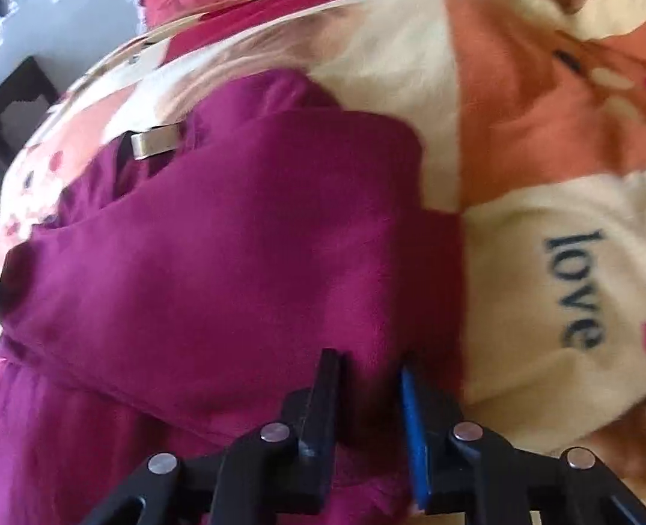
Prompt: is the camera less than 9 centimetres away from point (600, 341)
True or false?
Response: False

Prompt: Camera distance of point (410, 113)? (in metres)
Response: Roughly 0.190 metres from the viewpoint.

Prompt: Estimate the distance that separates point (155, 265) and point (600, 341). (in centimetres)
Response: Close to 19.9 centimetres.

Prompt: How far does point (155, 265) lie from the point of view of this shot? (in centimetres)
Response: Point (155, 265) sits about 16.7 centimetres away.

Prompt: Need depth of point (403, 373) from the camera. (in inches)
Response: Approximately 4.1 inches.

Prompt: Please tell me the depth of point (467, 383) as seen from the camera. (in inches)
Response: Depth: 5.2 inches.

